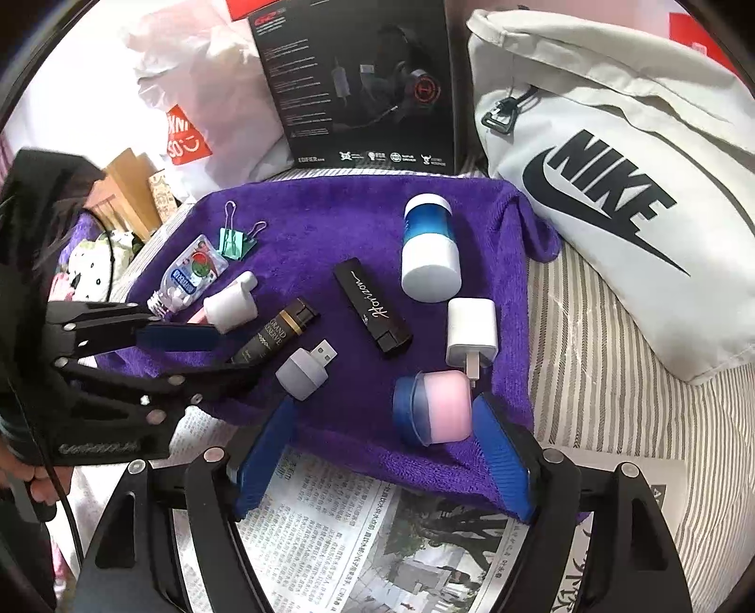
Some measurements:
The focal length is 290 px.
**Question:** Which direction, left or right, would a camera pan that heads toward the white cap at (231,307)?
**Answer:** left

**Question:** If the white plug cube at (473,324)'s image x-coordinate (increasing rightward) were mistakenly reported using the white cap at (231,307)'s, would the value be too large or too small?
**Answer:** too small

